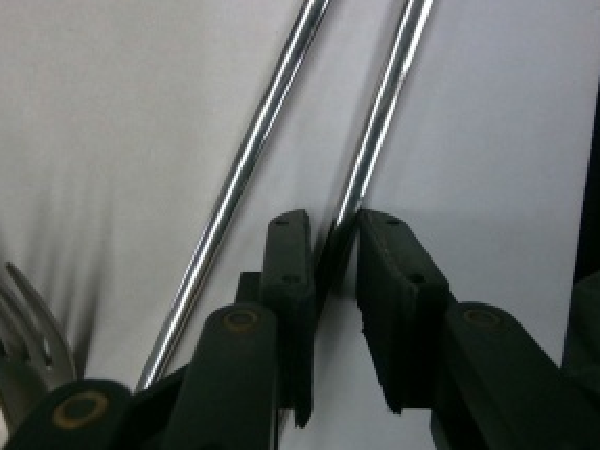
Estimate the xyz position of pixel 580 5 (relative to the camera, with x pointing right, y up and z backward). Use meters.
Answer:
(0.062, 0.049, -0.099)

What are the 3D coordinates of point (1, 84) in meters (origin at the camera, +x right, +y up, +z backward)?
(-0.073, 0.034, -0.109)

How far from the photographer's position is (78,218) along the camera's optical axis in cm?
11.3

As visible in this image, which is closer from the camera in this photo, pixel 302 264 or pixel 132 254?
pixel 302 264

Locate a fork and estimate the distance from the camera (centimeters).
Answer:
(11, 319), 11.4 centimeters

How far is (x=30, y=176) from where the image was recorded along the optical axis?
0.368ft

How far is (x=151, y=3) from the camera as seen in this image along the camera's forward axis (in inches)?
4.11

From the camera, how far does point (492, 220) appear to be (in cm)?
10.8

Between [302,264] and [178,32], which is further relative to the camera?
[178,32]

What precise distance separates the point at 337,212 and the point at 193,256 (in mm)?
37

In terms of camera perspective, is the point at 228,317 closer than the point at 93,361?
Yes

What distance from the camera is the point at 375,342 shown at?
8.3 cm

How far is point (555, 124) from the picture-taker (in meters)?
0.104

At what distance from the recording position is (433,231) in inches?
4.30

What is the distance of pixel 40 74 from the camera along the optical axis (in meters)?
0.108

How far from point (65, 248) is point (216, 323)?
6.8cm

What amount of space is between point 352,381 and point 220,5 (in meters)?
0.097

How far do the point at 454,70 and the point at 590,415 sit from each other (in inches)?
3.05
